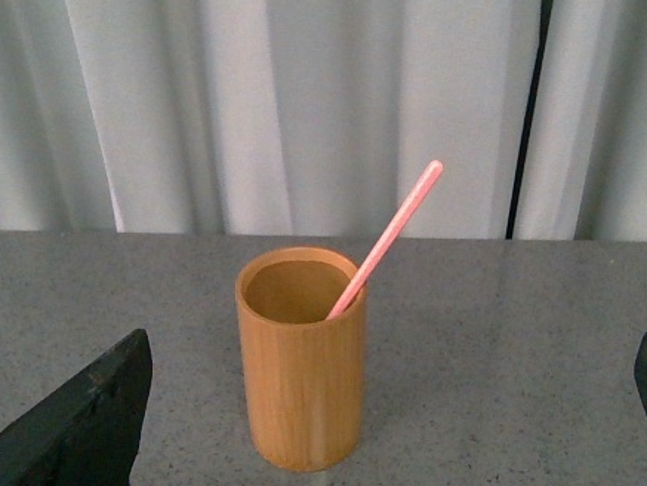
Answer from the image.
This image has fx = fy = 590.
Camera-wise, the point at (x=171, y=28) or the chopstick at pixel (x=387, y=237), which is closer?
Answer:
Of the point at (x=171, y=28) and the chopstick at pixel (x=387, y=237), the camera is closer to the chopstick at pixel (x=387, y=237).
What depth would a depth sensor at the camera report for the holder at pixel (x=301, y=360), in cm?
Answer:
The distance from the camera to the holder at pixel (x=301, y=360) comes out to 34.0 cm.
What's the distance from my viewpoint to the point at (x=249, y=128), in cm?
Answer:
The point at (x=249, y=128) lies at roughly 58.9 cm from the camera.
